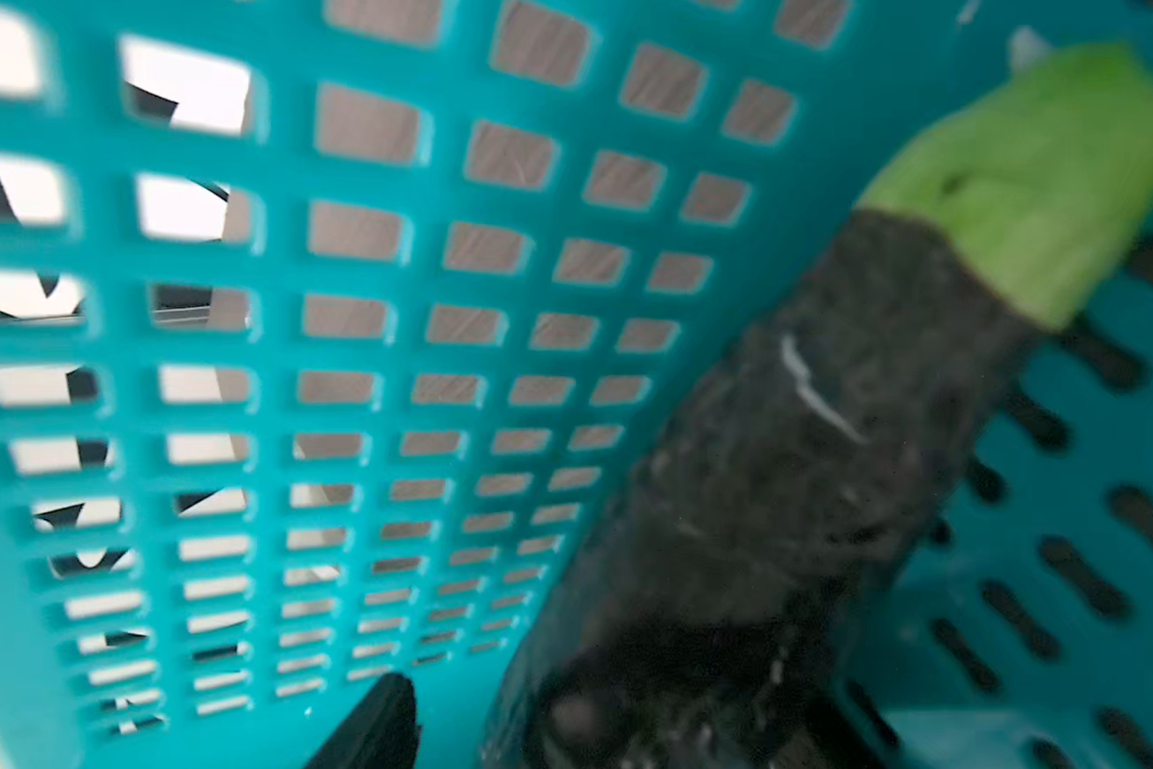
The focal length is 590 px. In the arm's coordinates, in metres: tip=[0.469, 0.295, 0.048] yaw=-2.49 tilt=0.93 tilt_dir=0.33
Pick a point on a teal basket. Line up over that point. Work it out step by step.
Teal basket: pixel (1140, 593)
Where the gripper would land: (608, 699)
Error right in the image ≈ 0.054 m
Error up in the image ≈ 0.035 m
Image right, in the arm's axes = (cos(yaw), sin(yaw)) = (cos(-2.49), sin(-2.49)) = (-0.795, -0.606)
Image up, in the arm's axes = (-sin(yaw), cos(yaw)) = (0.606, -0.795)
Move = error right * image right + error up * image up = 0.054 * (-0.795, -0.606) + 0.035 * (0.606, -0.795) = (-0.022, -0.061) m
New position = tip + move = (0.469, 0.295) + (-0.022, -0.061) = (0.447, 0.234) m
Distance to move = sqrt((-0.022)^2 + (-0.061)^2) = 0.065 m
Lined up before moving (within 0.02 m)? 0.065 >= 0.02, so no
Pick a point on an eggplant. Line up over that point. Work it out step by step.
Eggplant: pixel (598, 751)
Where the gripper would land: (608, 699)
Error right in the image ≈ 0.018 m
Error up in the image ≈ 0.013 m, after correcting for the viewing angle (in raw pixels, the point is below the landing spot)
Image right, in the arm's axes = (cos(yaw), sin(yaw)) = (cos(-2.49), sin(-2.49)) = (-0.795, -0.606)
Image up, in the arm's axes = (-sin(yaw), cos(yaw)) = (0.606, -0.795)
Move = error right * image right + error up * image up = 0.018 * (-0.795, -0.606) + 0.013 * (0.606, -0.795) = (-0.006, -0.021) m
New position = tip + move = (0.469, 0.295) + (-0.006, -0.021) = (0.463, 0.274) m
Distance to move = sqrt((-0.006)^2 + (-0.021)^2) = 0.022 m
Lined up before moving (within 0.02 m)? 0.022 >= 0.02, so no
